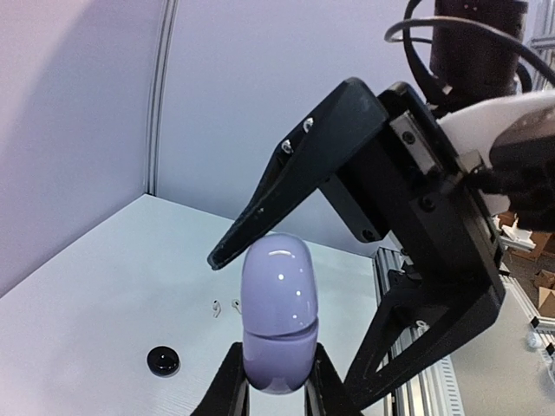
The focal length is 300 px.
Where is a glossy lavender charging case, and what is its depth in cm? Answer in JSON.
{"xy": [277, 321], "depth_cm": 6.8}
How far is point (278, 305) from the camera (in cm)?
6.9
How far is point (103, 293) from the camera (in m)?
0.474
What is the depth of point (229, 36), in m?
0.688
